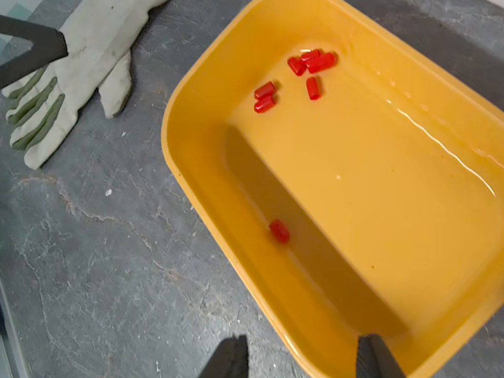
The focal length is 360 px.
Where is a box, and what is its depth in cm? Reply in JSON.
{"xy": [356, 187], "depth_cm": 27.3}
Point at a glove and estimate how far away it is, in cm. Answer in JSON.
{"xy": [83, 53], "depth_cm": 44.5}
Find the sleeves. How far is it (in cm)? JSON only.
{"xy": [310, 60], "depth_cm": 31.1}
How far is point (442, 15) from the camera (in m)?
0.291
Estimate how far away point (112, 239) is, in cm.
35.1
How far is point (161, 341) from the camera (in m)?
0.300
